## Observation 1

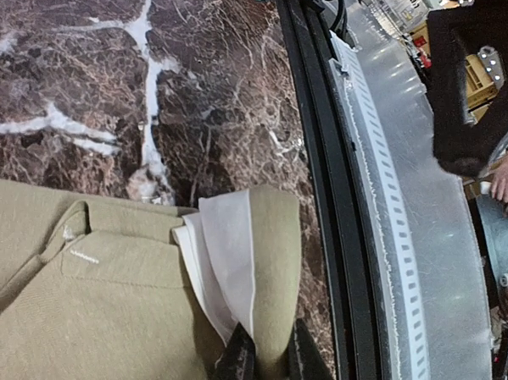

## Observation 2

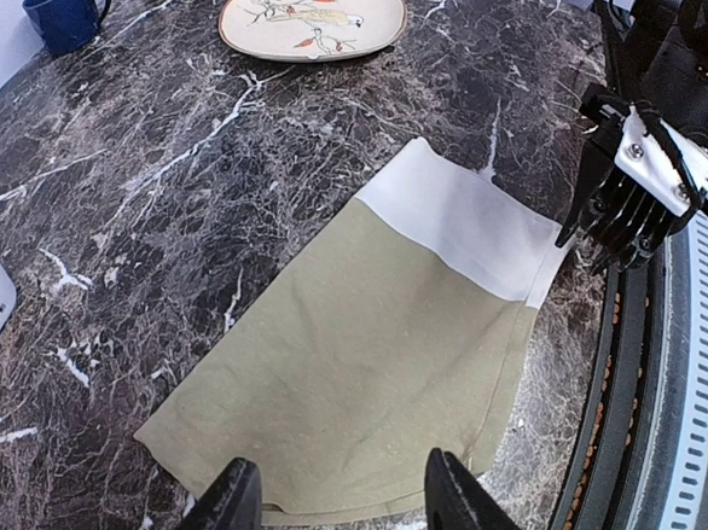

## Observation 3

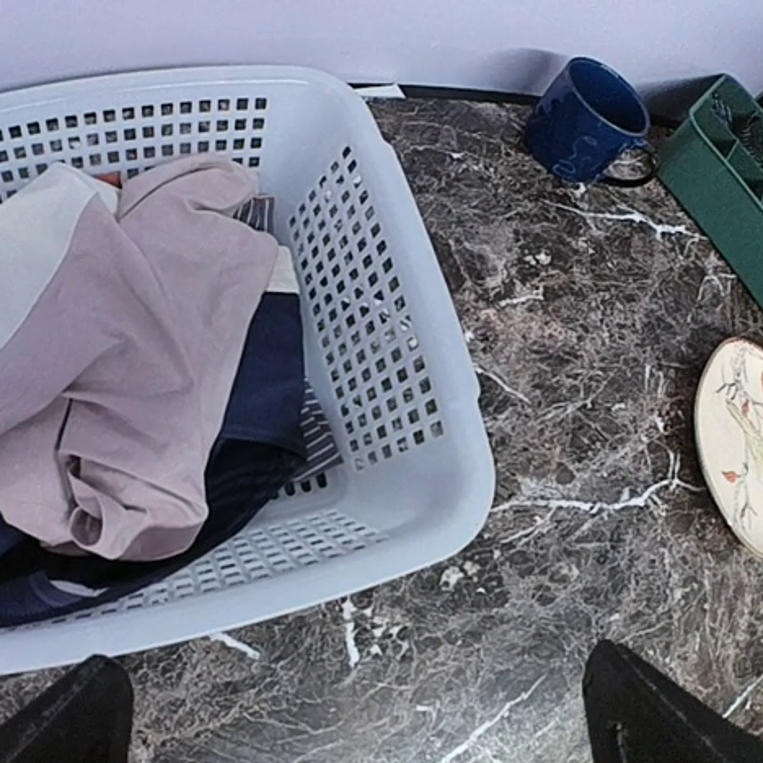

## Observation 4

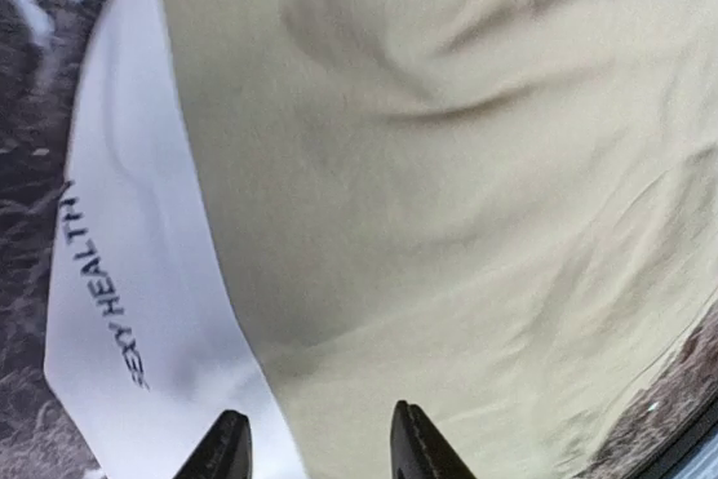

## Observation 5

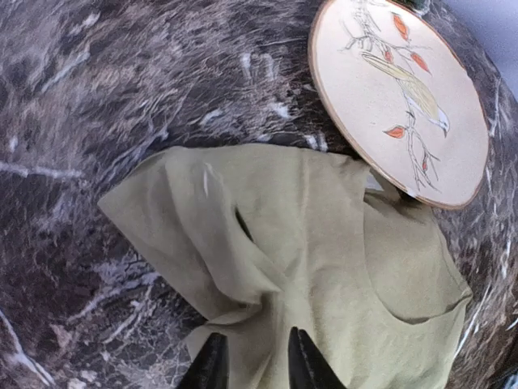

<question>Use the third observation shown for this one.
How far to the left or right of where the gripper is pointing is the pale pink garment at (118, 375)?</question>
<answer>Left: 10.0 cm.</answer>
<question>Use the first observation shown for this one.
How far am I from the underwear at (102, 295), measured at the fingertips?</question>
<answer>About 5.7 cm.</answer>
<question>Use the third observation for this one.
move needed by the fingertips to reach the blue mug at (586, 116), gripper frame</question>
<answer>Right: 18.7 cm, up: 13.4 cm, forward: 37.8 cm.</answer>
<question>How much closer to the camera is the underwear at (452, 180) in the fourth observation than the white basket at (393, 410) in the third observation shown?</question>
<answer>16.5 cm.</answer>
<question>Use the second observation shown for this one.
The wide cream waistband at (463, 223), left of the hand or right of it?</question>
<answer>Right.</answer>
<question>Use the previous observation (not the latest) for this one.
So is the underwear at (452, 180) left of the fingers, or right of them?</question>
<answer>Right.</answer>
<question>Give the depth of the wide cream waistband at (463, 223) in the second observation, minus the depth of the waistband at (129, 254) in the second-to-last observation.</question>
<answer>17.2 cm.</answer>
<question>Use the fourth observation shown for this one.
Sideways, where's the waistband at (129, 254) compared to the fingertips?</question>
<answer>Left: 5.0 cm.</answer>
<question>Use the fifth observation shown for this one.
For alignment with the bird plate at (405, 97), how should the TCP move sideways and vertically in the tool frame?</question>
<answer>Right: 12.2 cm, up: 8.1 cm.</answer>
